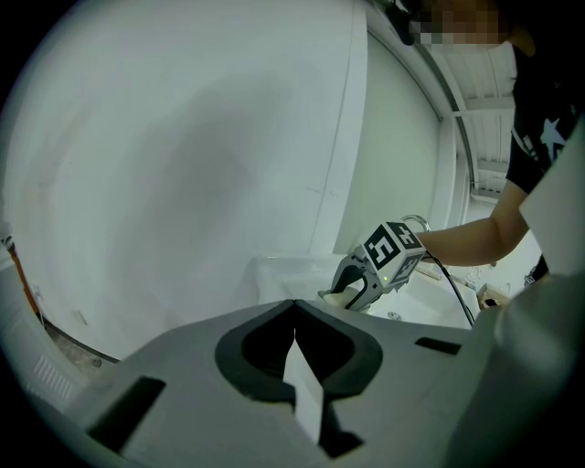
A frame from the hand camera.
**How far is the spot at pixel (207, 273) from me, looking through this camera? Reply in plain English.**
The distance from the camera to the spot at pixel (207, 273) is 31.9 cm.

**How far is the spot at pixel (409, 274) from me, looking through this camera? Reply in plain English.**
The distance from the camera to the spot at pixel (409, 274) is 18.2 cm.

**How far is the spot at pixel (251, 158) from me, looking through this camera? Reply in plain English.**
The distance from the camera to the spot at pixel (251, 158) is 29.3 cm.

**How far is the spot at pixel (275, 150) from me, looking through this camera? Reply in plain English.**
The distance from the camera to the spot at pixel (275, 150) is 30.8 cm.

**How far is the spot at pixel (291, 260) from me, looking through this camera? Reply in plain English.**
The distance from the camera to the spot at pixel (291, 260) is 36.4 cm.

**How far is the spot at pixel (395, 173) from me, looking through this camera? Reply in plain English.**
The distance from the camera to the spot at pixel (395, 173) is 71.3 cm.

